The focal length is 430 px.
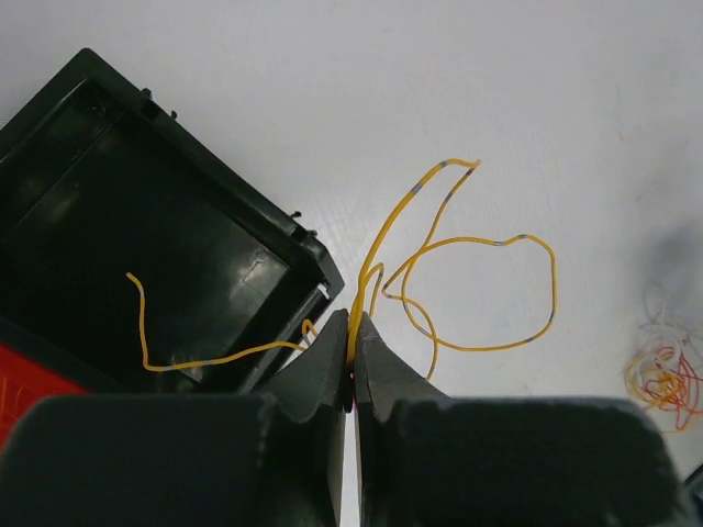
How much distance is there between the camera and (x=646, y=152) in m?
0.446

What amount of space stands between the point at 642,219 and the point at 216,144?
429 mm

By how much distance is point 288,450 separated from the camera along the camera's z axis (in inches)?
1.69

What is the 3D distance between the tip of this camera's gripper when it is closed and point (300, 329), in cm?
12.4

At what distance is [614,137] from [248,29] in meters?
0.361

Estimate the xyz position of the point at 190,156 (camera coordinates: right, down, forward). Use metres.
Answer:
(-0.078, -0.054, 0.204)

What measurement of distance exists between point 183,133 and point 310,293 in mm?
114

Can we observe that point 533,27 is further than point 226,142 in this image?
Yes

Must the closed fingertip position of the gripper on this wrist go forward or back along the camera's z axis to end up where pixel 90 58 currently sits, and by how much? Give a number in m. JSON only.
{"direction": "forward", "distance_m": 0.035}

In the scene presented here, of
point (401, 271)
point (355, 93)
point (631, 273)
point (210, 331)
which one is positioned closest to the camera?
point (210, 331)

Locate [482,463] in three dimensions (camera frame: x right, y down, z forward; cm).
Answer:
(0.9, 1.4, 3.0)

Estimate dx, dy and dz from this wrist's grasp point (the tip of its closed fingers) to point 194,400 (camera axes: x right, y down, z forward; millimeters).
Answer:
(-11, -7, -116)

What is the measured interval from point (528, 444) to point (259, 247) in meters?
0.274

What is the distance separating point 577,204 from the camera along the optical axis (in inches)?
16.24

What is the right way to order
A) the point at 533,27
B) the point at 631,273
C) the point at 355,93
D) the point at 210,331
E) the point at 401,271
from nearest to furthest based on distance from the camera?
the point at 210,331 → the point at 355,93 → the point at 401,271 → the point at 533,27 → the point at 631,273

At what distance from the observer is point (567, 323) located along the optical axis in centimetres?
41.8

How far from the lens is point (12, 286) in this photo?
9.27 inches

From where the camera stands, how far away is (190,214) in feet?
0.896

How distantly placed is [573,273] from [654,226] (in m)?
0.127

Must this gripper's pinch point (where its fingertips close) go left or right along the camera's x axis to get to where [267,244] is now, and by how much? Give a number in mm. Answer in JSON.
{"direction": "left", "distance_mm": 56}

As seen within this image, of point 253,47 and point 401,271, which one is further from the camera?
point 401,271

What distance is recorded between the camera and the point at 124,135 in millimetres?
254

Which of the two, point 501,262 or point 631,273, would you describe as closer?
point 501,262

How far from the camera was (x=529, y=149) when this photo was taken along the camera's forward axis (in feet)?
1.266

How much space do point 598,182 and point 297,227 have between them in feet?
1.115

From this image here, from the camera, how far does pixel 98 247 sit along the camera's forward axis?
0.253 m

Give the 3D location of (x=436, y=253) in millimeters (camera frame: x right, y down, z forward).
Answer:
(68, -14, 355)
